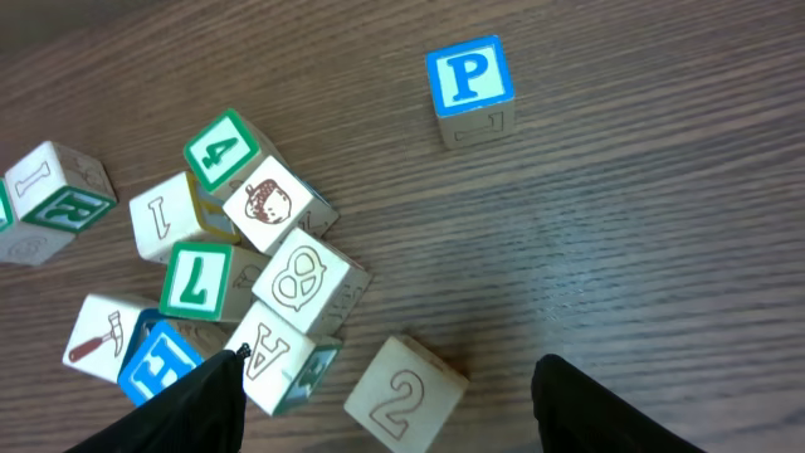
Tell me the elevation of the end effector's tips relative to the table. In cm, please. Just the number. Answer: 7.2
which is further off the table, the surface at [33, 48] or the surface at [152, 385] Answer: surface at [152, 385]
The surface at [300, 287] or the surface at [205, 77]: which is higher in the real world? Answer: surface at [300, 287]
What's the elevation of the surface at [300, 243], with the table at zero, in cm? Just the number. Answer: 3.0
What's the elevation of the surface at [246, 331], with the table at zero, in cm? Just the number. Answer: 3.0
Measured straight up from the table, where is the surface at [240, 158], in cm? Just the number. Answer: 3.0
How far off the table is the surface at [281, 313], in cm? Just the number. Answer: 3.0
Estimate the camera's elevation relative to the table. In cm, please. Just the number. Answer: 17.0
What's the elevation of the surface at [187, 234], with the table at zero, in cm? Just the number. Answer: 3.0
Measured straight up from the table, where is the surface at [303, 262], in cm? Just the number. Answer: 3.0
